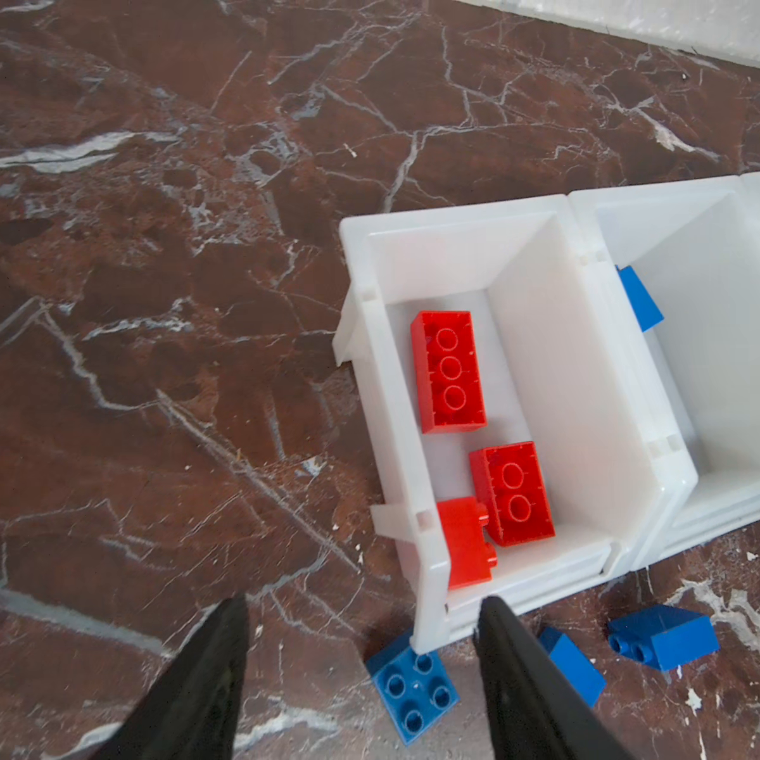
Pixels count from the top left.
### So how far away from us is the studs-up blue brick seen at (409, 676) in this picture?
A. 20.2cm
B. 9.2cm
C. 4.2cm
A

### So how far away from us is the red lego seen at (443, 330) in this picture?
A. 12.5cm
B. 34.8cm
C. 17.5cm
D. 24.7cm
D

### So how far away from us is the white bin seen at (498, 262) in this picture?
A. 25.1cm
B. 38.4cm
A

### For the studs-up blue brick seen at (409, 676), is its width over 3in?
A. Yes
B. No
B

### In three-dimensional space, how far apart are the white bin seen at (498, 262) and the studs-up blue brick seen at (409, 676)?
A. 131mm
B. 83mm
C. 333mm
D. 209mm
D

